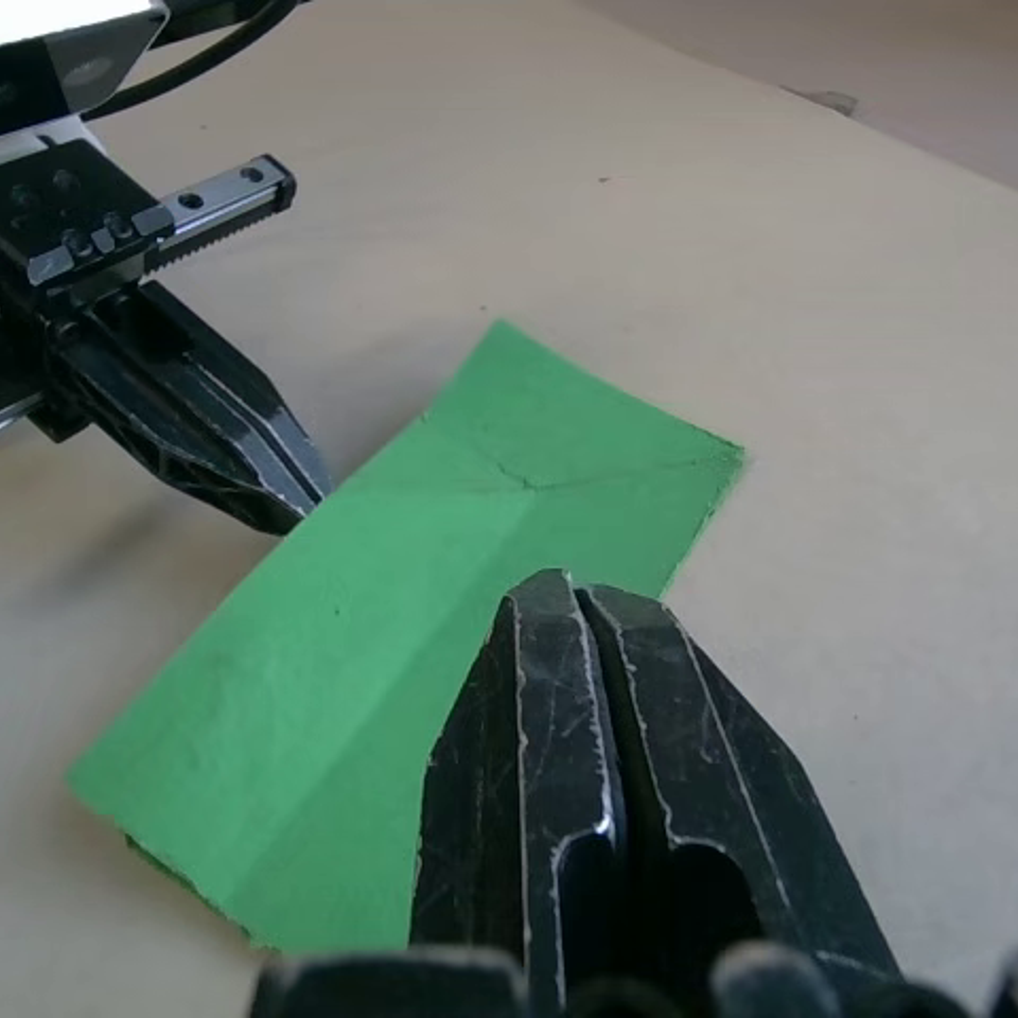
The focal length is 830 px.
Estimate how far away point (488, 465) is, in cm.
19.7
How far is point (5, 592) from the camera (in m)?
0.191
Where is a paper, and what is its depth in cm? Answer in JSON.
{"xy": [264, 768], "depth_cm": 14.8}
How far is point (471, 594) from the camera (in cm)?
17.1
